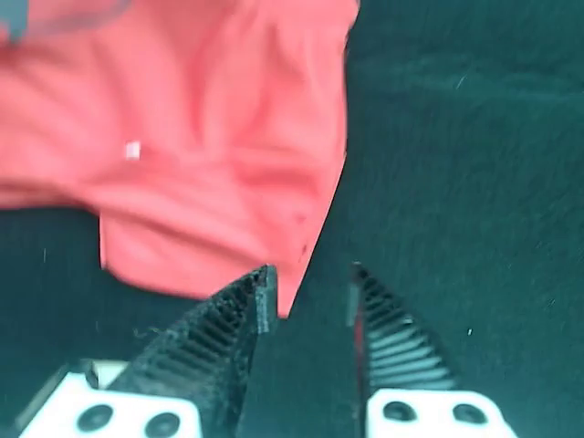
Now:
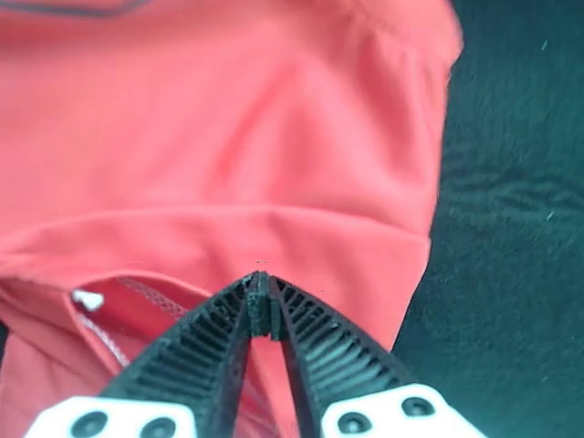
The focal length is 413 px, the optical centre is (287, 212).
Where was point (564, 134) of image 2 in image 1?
[490, 5]
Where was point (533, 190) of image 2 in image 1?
[448, 61]
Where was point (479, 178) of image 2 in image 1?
[398, 52]
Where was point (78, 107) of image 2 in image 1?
out of view
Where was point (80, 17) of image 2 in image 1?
out of view
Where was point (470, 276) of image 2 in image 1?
[379, 135]
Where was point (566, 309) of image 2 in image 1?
[459, 160]
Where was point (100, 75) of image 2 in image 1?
out of view
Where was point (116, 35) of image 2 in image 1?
out of view
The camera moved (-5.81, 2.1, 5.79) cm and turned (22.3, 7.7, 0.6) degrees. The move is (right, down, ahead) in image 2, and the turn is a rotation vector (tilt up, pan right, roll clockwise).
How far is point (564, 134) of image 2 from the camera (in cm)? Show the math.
Same point in image 1: (490, 5)
Lens distortion: small
Without the rotation = (490, 5) rotated by (-22.3, -7.7, -0.6) degrees = (407, 185)
Disparity in x = 407 − 564 = -157 px
Pixels from centre = 407 − 287 = 120 px
Depth = (focal length × move right − pixels from centre × move ahead) ÷ disparity = (413 × (-5.81) − 120 × 5.79) ÷ (-157) = (-2399.53 − 694.8) ÷ (-157) = -3094.33 ÷ (-157) = 19.7 cm
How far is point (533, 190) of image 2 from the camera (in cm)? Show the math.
Same point in image 1: (448, 61)
Lens distortion: small
Without the rotation = (448, 61) rotated by (-22.3, -7.7, -0.6) degrees = (378, 229)
Disparity in x = 378 − 533 = -155 px
Pixels from centre = 378 − 287 = 91 px
Depth = (focal length × move right − pixels from centre × move ahead) ÷ disparity = (413 × (-5.81) − 91 × 5.79) ÷ (-155) = (-2399.53 − 526.89) ÷ (-155) = -2926.42 ÷ (-155) = 18.9 cm
